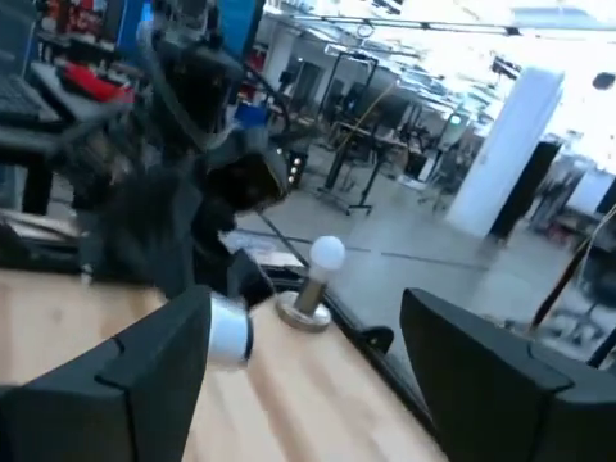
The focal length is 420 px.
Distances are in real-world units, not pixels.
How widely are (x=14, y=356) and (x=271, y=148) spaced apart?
1.200 feet

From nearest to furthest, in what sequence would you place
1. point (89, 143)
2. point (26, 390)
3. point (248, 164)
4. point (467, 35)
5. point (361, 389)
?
1. point (26, 390)
2. point (89, 143)
3. point (248, 164)
4. point (361, 389)
5. point (467, 35)

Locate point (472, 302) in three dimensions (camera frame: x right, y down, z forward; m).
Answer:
(1.583, 0.691, 4.170)

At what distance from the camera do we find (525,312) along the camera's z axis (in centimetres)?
446.0

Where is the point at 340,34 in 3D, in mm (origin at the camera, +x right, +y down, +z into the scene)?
(417, -2604, 5550)

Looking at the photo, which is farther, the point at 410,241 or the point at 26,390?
the point at 410,241

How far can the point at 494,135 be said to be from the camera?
528.5cm

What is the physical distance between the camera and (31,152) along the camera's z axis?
811 mm

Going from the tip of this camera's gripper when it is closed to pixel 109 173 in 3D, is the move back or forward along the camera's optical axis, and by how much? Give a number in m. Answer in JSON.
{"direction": "forward", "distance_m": 0.120}

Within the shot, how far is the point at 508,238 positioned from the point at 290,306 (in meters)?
5.301

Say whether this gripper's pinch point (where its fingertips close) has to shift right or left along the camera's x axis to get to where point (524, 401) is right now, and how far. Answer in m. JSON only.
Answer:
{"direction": "right", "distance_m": 0.032}

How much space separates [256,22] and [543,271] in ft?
16.697

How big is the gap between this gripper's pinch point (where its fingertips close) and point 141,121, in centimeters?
18.0

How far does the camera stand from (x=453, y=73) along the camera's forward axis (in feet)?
17.967

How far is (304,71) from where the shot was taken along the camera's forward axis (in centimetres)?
559.5

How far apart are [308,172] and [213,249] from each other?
18.720ft

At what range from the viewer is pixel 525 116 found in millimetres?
5101

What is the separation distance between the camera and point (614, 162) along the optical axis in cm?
458.7

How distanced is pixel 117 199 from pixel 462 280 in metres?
4.849

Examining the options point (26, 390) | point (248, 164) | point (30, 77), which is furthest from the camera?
point (30, 77)

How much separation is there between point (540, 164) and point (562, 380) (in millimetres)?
5759

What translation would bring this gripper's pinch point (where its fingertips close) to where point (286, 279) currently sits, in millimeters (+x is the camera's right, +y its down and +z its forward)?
(-44, 74, 700)

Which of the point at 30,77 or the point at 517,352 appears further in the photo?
the point at 30,77

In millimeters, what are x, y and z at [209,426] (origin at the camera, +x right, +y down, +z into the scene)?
(-106, 210, 433)

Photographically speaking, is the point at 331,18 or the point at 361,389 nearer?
the point at 361,389

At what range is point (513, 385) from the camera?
0.221ft

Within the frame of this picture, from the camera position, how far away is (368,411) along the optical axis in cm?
56.3
